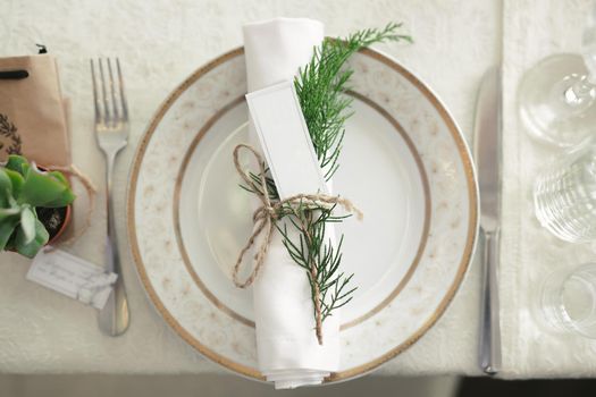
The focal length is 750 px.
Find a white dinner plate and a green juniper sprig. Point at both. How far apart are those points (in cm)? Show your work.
White dinner plate: pixel (372, 175), depth ≈ 58.7 cm
Green juniper sprig: pixel (328, 148), depth ≈ 55.8 cm
Gap across the image ≈ 4.1 cm
Depth gap = 58.7 - 55.8 = 2.9 cm
Distance = sqrt(gap across the image^2 + depth gap^2) = sqrt(4.1^2 + 2.9^2) = 5.0 cm
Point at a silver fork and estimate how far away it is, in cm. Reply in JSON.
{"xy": [111, 146], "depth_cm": 60.2}
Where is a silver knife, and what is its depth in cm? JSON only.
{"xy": [489, 212], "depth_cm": 58.7}
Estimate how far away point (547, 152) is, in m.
0.603
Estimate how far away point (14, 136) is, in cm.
58.3
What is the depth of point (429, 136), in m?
0.573
